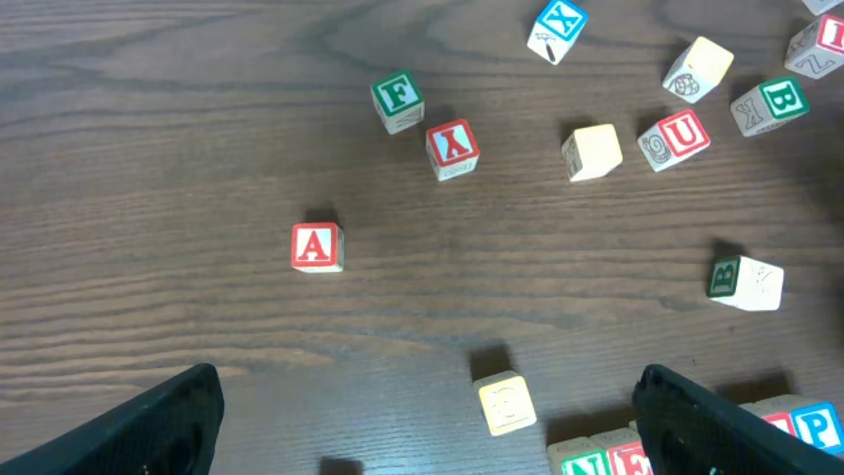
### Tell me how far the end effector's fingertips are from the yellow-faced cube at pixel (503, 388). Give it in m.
It measures 0.194 metres.

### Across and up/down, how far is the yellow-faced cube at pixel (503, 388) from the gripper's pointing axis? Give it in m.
Move 0.050 metres to the right and 0.134 metres down.

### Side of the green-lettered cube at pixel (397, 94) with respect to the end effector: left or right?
The green-lettered cube at pixel (397, 94)? left.

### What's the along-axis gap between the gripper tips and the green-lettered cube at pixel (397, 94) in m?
0.255 metres along the approach axis.

